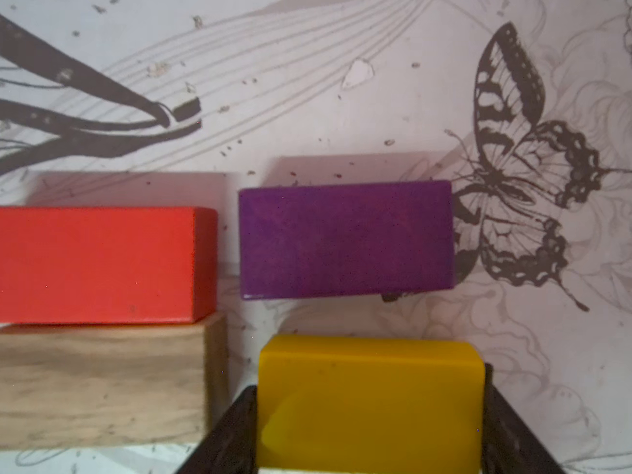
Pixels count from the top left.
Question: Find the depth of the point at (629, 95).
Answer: 9.1 cm

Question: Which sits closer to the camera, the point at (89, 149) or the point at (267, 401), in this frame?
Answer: the point at (267, 401)

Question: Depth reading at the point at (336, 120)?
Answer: 10.4 cm

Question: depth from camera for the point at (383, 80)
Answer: 10.1 cm

